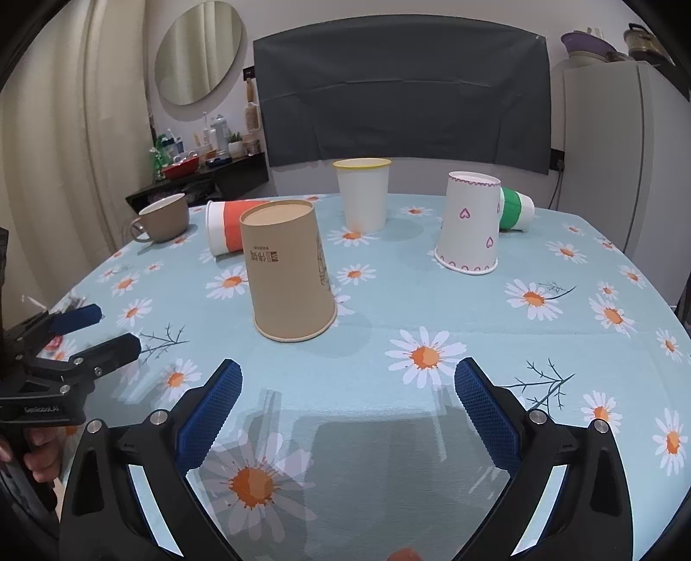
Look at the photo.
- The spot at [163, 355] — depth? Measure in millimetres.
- 181 mm.
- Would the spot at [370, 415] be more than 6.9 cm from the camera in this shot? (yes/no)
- Yes.
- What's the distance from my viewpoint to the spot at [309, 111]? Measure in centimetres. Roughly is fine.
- 85 cm.
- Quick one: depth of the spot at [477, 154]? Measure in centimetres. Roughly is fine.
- 80 cm.
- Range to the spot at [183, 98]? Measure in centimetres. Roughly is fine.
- 87 cm.
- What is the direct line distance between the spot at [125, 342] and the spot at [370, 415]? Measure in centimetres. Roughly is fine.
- 16 cm.
